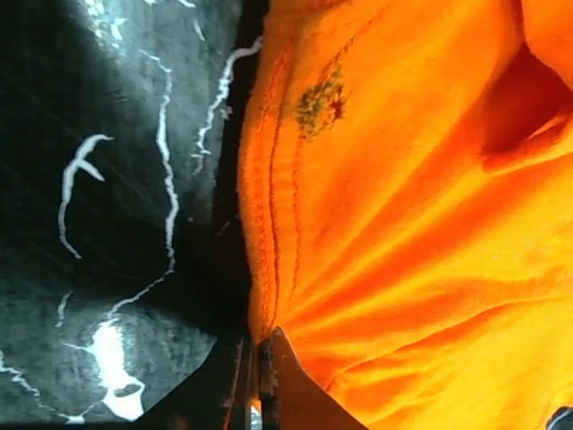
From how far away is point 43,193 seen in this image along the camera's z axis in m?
0.104

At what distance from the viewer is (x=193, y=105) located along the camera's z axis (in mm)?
110

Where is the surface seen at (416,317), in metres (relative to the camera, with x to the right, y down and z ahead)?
(0.041, 0.033, 0.175)

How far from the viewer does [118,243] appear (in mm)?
117

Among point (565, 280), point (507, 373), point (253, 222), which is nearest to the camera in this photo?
point (253, 222)

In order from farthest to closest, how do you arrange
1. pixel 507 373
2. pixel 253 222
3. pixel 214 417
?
pixel 507 373
pixel 253 222
pixel 214 417

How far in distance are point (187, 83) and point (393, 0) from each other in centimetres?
4.5

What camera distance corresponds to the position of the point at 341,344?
0.165m

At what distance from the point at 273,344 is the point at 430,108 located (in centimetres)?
6.9

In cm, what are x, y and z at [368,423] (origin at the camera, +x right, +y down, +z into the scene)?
(2.9, 7.5, 19.3)

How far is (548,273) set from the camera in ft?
0.673

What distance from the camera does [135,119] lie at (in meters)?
0.106

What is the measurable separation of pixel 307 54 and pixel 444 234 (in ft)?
0.244

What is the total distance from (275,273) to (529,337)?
5.59 inches

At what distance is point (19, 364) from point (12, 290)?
0.070 feet

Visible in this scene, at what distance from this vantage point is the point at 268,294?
0.138 metres

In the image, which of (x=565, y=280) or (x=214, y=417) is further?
(x=565, y=280)

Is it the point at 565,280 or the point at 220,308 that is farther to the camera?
the point at 565,280

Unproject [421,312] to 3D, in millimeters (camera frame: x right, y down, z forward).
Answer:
(43, 31, 175)

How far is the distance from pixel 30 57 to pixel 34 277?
0.045m

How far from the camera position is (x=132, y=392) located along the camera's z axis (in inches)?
5.59

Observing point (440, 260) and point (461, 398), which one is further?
point (461, 398)

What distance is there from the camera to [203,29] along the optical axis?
0.104 metres
